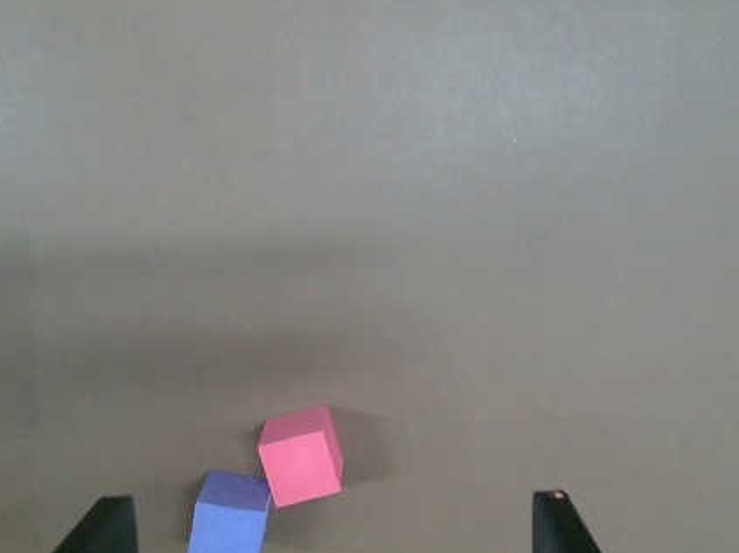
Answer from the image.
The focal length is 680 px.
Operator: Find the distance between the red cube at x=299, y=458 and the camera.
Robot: 58.5cm.
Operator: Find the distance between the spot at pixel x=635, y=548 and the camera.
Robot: 65.6cm.
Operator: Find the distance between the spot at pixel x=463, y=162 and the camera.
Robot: 59.2cm.
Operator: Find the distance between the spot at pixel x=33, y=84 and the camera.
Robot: 59.1cm.
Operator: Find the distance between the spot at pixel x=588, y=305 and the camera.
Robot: 61.3cm.
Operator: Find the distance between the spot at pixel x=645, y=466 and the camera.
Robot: 64.0cm.
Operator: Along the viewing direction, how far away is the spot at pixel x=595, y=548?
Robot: 12.2cm.
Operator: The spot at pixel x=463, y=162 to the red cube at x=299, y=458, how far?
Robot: 29.4cm.
